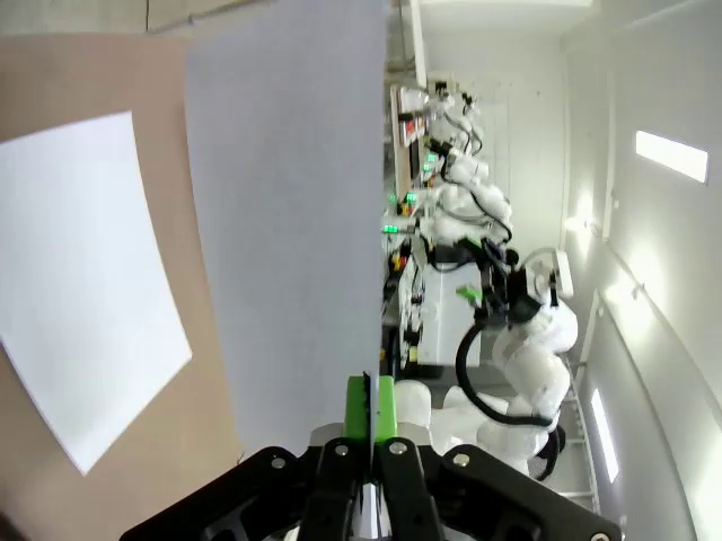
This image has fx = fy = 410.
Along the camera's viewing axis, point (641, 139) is 2.658 metres out.
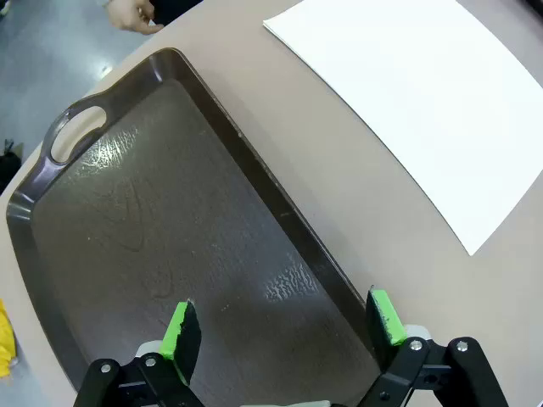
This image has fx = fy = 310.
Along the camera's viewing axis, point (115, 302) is 0.247 metres out.
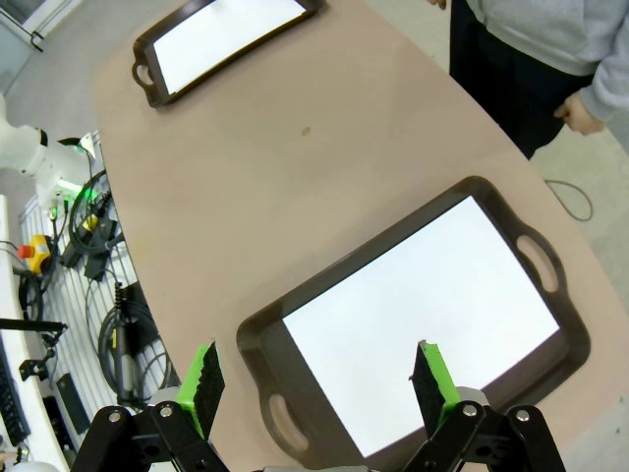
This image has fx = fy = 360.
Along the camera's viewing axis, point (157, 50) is 0.657 metres out.
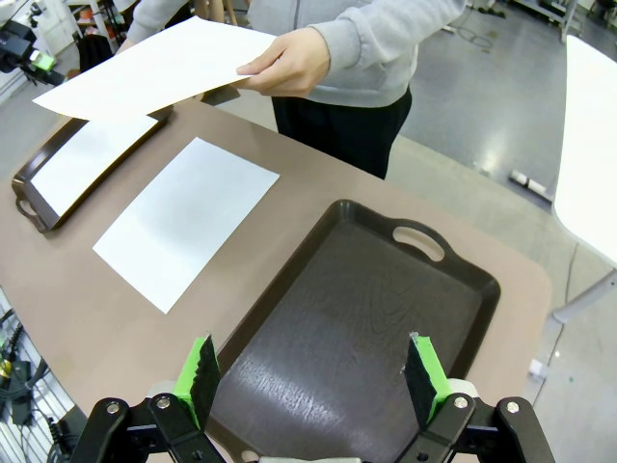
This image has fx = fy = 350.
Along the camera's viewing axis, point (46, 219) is 0.573 metres out.
